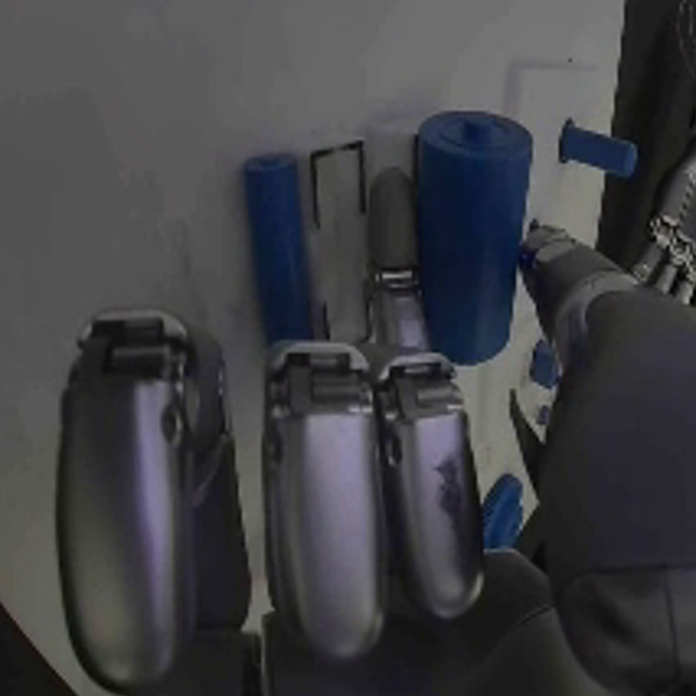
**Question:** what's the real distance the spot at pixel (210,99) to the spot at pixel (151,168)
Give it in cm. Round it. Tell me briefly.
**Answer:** Just about 2 centimeters.

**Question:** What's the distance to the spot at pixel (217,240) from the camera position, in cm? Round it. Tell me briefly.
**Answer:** Estimated at 12 centimeters.

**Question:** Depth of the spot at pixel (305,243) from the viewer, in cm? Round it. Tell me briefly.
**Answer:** Estimated at 13 centimeters.

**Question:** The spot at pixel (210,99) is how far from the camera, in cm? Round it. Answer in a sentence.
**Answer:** It's about 11 centimeters away.

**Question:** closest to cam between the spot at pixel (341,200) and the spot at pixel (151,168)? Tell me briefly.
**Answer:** the spot at pixel (151,168)

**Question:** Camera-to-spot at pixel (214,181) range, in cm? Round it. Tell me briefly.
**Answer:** About 11 centimeters.

